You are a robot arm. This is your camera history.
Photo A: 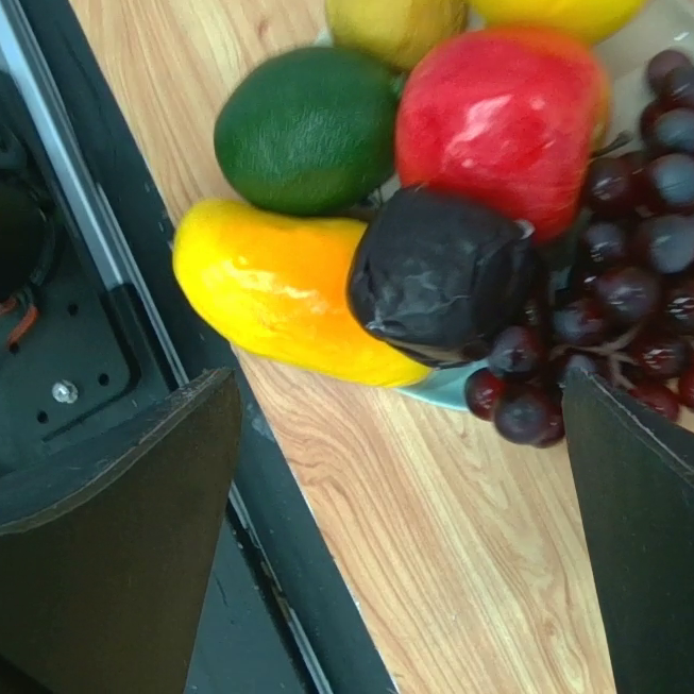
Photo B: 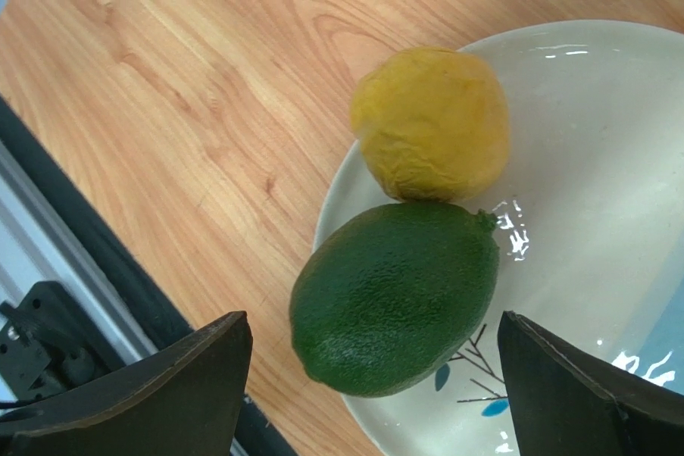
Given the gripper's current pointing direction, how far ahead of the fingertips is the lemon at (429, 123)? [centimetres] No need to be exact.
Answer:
6 cm
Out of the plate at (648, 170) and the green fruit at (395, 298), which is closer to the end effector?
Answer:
the green fruit
